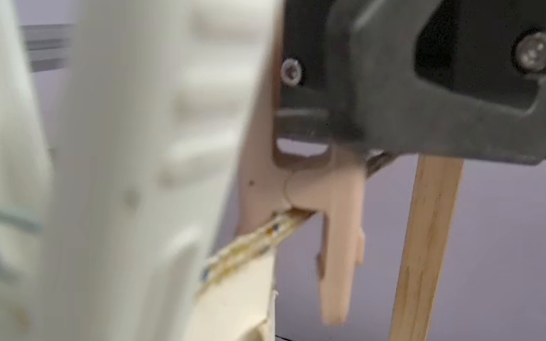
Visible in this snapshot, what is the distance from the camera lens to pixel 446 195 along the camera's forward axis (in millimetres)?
319

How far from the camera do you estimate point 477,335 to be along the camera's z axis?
2.158ft

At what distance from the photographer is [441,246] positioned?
33.1 cm

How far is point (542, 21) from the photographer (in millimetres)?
105

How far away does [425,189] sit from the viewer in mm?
321

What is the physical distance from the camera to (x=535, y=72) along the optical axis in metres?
0.108
